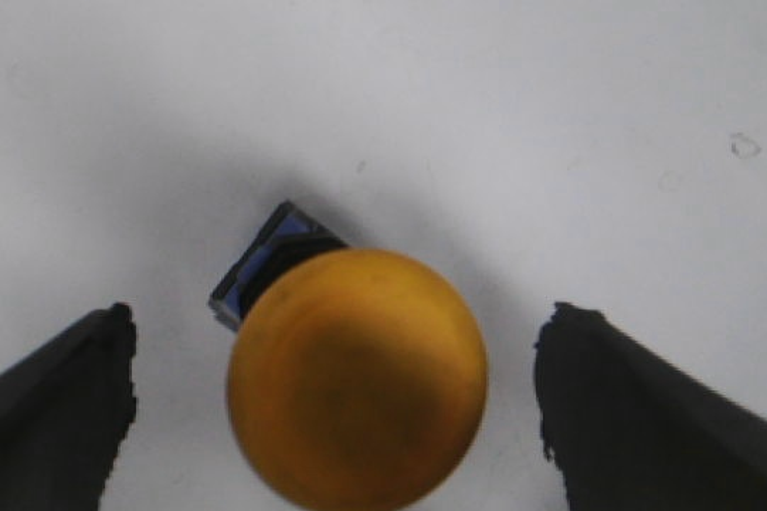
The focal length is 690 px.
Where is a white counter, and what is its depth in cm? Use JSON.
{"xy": [454, 57], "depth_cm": 17.9}
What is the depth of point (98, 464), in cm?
10.3
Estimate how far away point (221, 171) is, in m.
0.171
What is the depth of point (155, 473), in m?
0.173
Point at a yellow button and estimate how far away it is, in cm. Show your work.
Location: (357, 379)
Edges: (285, 499), (393, 253)
Apparent size = sqrt((393 - 285)^2 + (499 - 253)^2) = 269 px
True size: about 3.8 cm
Depth = focal length * true size / apparent size = 690 * 3.8 / 269 = 9.7 cm
